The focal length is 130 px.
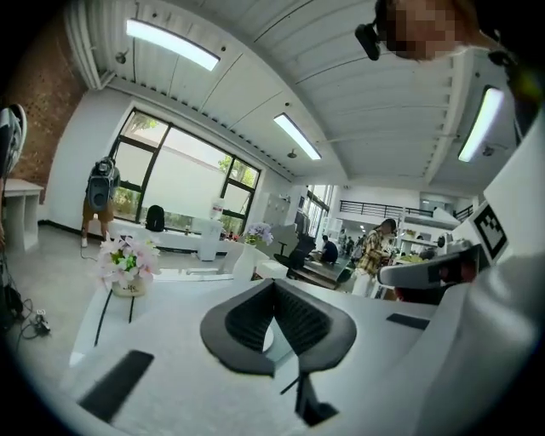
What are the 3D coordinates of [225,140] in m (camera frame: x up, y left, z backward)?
(1.793, 1.105, -2.676)

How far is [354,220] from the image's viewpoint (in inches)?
196.19

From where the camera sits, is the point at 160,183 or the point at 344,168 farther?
the point at 344,168

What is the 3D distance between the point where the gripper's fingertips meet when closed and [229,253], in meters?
1.197

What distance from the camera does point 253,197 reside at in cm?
376.5

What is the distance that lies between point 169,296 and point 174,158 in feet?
9.941

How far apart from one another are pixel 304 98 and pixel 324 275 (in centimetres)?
351.9

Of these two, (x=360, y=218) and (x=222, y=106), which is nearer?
(x=222, y=106)

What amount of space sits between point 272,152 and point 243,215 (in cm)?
195.9

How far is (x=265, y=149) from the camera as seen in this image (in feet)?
10.450

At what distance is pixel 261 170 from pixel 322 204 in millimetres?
2863

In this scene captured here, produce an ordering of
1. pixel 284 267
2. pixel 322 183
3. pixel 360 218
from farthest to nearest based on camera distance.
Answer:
pixel 360 218 > pixel 322 183 > pixel 284 267

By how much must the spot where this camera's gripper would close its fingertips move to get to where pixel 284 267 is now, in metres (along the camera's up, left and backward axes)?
(-0.227, -0.060, -0.555)

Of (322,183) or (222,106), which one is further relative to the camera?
(322,183)

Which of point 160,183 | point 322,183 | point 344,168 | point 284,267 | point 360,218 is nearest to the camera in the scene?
point 284,267

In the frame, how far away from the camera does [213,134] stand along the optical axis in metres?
2.460

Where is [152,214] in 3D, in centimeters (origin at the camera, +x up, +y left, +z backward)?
(3.5, 224.8, -191.0)

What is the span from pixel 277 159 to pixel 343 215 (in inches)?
152.63

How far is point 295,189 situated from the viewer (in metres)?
4.746

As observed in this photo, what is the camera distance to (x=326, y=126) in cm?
183.2

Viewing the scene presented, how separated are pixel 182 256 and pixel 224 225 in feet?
4.476

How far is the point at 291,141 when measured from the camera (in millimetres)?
2581

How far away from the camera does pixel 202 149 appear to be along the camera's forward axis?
265.0 cm

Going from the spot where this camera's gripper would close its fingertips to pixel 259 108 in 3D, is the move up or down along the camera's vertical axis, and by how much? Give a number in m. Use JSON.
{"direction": "up", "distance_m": 1.879}

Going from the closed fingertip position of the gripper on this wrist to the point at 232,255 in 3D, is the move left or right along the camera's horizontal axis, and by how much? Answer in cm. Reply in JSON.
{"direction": "left", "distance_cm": 38.3}

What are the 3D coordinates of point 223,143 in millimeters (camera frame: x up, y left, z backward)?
(1712, 1145, -2690)

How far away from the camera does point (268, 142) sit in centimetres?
282.4
